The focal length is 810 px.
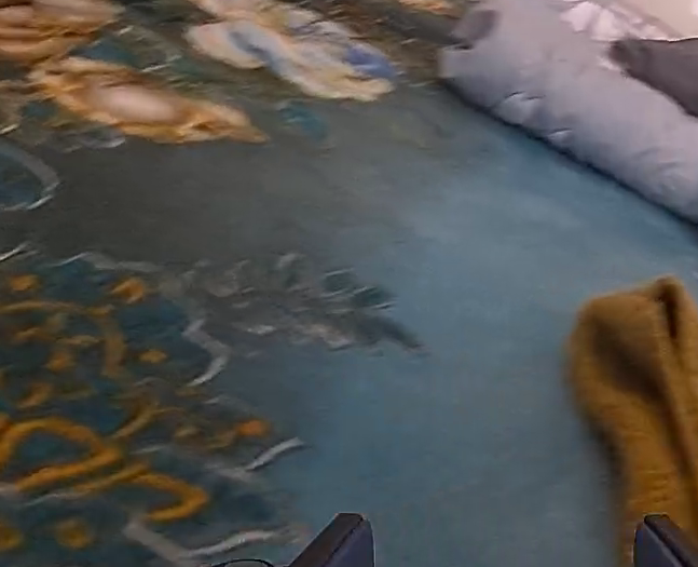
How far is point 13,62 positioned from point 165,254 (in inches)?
7.36

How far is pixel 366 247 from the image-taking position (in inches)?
15.56

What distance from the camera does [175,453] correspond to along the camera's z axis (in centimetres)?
23.6

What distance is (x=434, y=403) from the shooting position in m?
0.307

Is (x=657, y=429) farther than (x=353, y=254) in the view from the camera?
No

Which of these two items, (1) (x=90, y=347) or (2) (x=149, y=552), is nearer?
(2) (x=149, y=552)

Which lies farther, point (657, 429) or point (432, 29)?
point (432, 29)

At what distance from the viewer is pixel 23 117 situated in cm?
37.5

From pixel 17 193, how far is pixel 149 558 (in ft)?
0.605

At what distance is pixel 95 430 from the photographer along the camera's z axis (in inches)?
9.08

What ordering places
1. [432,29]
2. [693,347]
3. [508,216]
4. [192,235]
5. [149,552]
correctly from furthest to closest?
[432,29], [508,216], [192,235], [693,347], [149,552]

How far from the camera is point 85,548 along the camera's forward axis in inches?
7.65

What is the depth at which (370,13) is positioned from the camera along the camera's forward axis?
30.99 inches

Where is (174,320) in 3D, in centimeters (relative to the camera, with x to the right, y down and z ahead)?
(-6.4, 1.3, 28.9)

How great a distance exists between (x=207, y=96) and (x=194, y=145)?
0.072 meters

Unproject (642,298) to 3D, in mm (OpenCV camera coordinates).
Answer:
(125, 6, 330)

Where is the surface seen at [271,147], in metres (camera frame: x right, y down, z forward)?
(-0.046, -0.077, 0.454)

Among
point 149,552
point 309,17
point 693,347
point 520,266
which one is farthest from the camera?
point 309,17

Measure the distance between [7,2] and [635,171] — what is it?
19.27 inches

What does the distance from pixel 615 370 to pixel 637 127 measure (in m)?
0.343

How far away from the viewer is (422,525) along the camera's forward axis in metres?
0.249

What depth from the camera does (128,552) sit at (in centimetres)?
19.9

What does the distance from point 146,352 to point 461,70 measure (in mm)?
432
